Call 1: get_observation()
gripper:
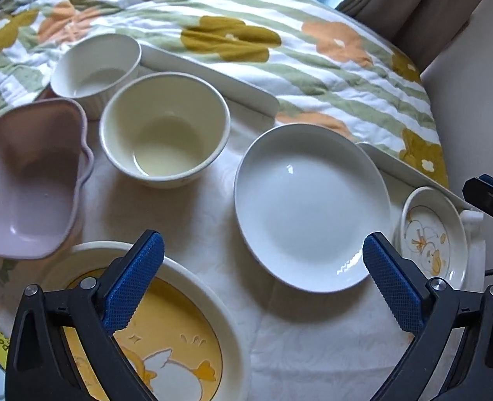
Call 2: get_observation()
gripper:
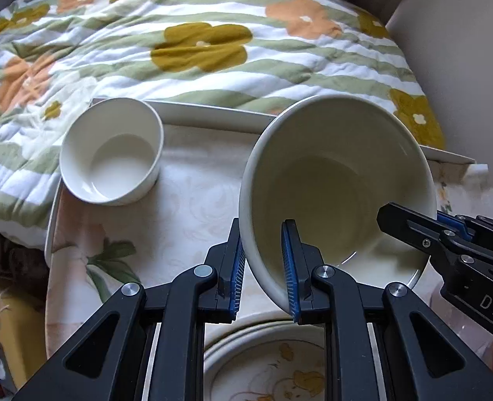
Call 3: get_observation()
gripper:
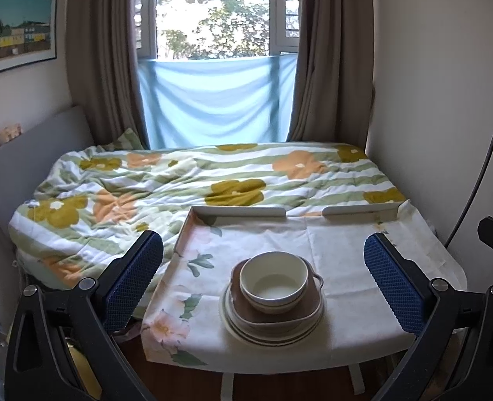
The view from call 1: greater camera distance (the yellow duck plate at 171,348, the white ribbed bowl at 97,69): The white ribbed bowl
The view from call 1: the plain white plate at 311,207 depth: 28.4 cm
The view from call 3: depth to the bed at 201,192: 126.8 cm
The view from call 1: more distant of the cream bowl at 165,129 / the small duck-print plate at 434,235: The small duck-print plate
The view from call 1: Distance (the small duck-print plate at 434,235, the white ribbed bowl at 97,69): 60.4 cm
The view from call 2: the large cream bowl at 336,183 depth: 16.5 cm
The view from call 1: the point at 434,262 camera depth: 30.2 cm
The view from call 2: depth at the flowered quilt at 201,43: 62.2 cm
